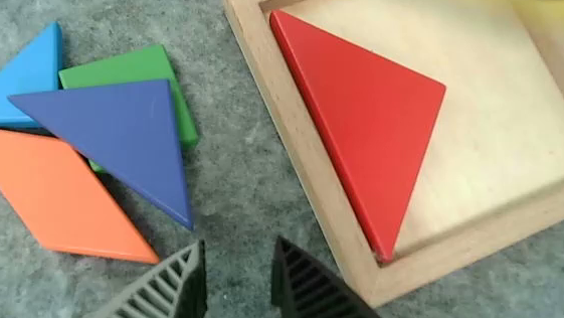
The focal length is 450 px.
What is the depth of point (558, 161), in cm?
15.7
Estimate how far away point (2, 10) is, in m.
0.151
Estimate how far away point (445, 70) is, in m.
0.161
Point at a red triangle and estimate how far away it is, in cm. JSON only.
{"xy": [361, 123], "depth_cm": 14.9}
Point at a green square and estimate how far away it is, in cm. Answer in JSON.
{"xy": [130, 62], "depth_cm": 14.3}
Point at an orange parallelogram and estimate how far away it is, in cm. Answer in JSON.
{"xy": [49, 193], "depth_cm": 13.3}
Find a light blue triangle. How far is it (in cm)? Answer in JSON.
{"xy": [19, 77], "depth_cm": 13.8}
